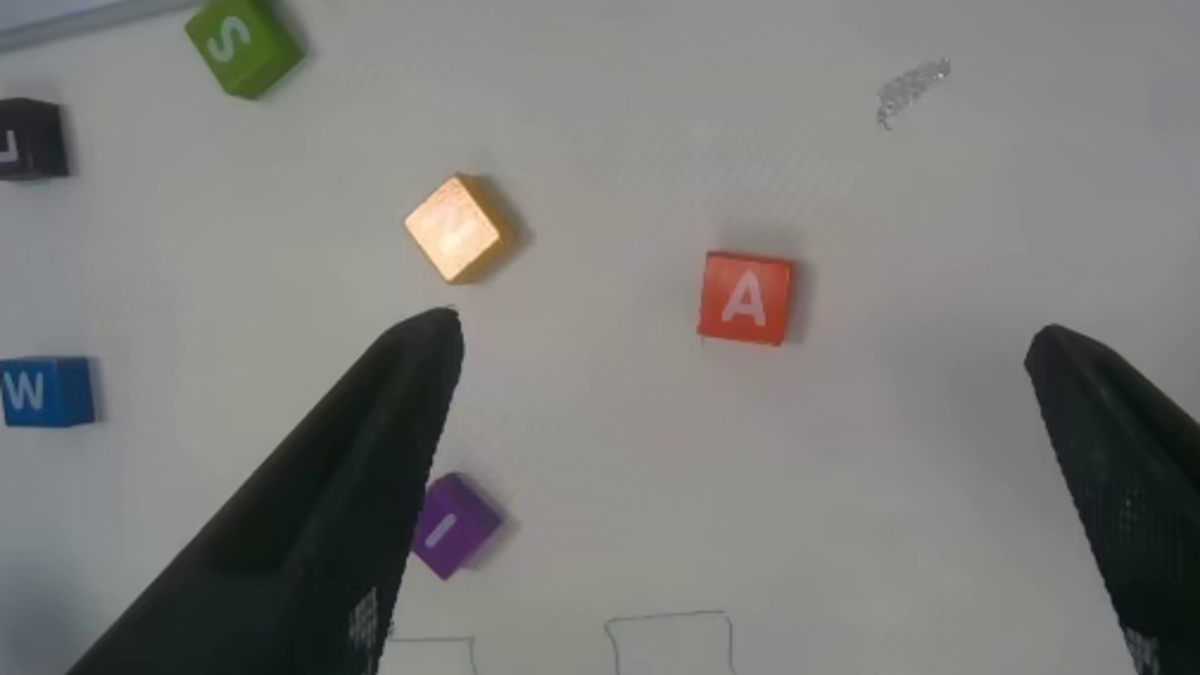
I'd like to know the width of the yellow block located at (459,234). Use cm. 2.9 cm.
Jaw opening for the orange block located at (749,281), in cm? 3.0 cm.
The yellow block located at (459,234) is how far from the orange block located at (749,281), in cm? 10.7 cm.
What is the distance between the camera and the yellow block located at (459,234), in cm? 28.2 cm.
